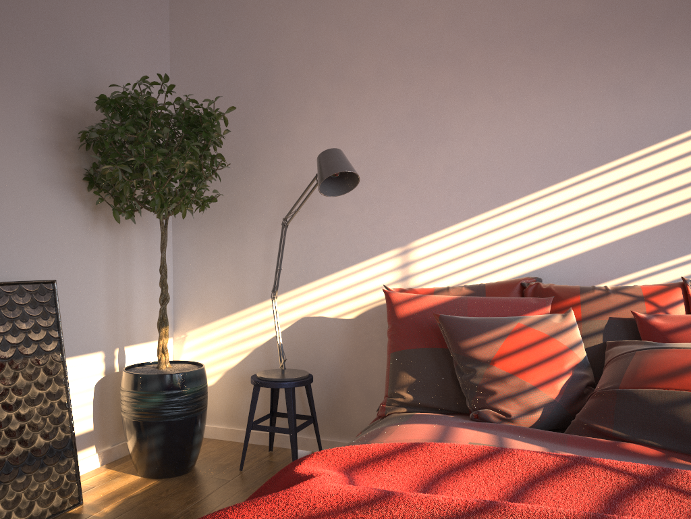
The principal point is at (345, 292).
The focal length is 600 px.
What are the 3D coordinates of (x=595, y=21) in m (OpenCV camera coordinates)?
(1.18, -1.28, 2.83)

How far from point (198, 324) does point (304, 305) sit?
74cm

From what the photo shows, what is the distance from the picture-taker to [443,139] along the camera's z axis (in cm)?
311

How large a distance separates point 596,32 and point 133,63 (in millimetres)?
2454

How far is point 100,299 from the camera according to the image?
3185mm

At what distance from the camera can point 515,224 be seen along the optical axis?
301 cm

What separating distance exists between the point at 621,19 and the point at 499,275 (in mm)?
1312

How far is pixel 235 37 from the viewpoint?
351 centimetres

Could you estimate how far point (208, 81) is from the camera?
11.8 ft

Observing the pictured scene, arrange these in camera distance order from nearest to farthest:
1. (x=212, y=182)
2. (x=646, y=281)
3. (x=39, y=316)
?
(x=39, y=316) < (x=646, y=281) < (x=212, y=182)

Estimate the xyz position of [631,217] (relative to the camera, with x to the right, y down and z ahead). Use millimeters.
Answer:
(1348, -351, 2818)

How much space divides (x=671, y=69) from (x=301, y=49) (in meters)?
1.89

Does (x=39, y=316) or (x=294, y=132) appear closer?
(x=39, y=316)

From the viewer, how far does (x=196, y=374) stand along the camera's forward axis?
3047 mm

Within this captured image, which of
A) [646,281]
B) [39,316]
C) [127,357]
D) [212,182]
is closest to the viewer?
[39,316]

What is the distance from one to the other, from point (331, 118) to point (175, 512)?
7.09 ft

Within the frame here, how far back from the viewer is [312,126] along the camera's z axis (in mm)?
3368

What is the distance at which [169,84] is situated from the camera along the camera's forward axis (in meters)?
3.68

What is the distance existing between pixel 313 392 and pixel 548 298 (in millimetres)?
1464

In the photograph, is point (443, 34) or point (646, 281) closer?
point (646, 281)

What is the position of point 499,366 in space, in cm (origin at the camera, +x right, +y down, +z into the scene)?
(57, 28, 222)

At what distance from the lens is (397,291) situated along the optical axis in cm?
302
